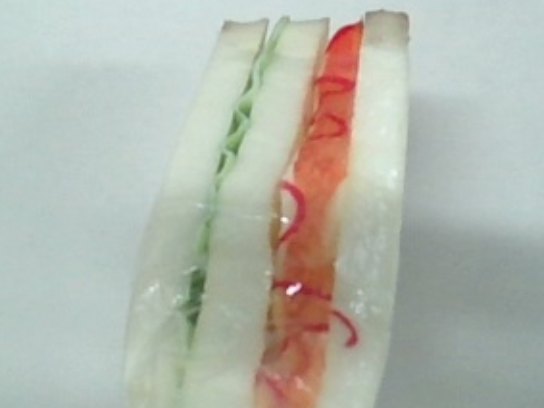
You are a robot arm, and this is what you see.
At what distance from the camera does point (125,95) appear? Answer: Roughly 279 millimeters.
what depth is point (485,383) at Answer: Roughly 289 millimeters.
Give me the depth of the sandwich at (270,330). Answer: Roughly 129 millimeters.
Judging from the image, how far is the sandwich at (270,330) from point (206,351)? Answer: Roughly 11 millimeters.
